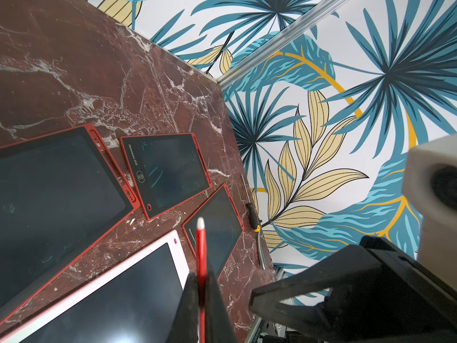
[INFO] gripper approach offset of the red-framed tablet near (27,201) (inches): 4.4
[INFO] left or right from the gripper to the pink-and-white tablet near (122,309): left
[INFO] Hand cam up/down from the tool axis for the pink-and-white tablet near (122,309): down
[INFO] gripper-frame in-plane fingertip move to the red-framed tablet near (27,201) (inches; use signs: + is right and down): (-7.6, 1.4)
